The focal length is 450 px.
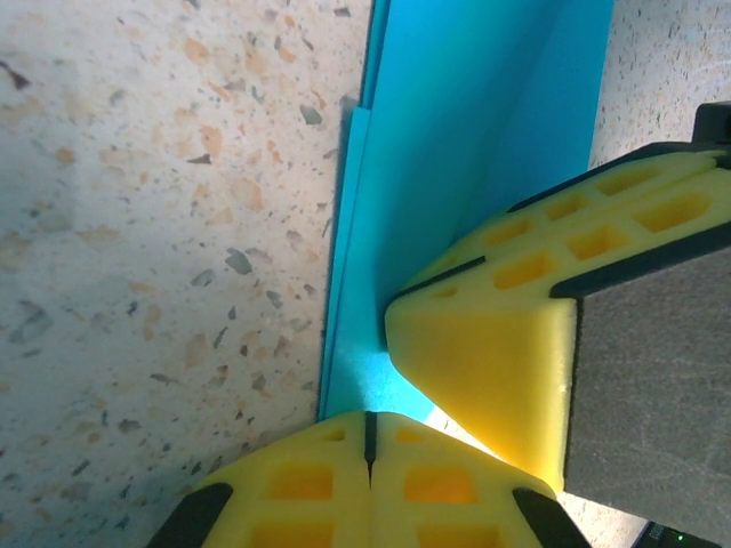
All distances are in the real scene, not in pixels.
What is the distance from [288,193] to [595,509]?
0.255 m

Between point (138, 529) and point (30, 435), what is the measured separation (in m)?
0.023

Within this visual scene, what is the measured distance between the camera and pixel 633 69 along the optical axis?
15.5cm

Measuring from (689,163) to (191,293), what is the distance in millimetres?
87

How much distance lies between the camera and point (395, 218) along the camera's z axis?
0.088 m

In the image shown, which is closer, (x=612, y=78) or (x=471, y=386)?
(x=471, y=386)

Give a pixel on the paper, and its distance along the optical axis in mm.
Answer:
(468, 160), 100 mm

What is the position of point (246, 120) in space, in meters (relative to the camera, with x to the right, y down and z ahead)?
(-0.018, -0.023, 0.065)

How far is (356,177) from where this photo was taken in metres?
0.080

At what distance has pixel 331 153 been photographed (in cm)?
7.7

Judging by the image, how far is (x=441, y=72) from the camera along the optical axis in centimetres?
8.8

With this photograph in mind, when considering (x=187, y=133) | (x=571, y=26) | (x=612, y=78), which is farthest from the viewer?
(x=612, y=78)

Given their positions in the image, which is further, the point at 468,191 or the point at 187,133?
the point at 468,191

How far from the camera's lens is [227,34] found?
0.200ft

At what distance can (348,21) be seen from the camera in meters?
0.074

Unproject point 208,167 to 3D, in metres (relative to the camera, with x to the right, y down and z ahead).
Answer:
(-0.022, -0.015, 0.063)

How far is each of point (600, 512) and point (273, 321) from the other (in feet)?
0.838

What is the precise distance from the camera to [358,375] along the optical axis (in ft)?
0.296
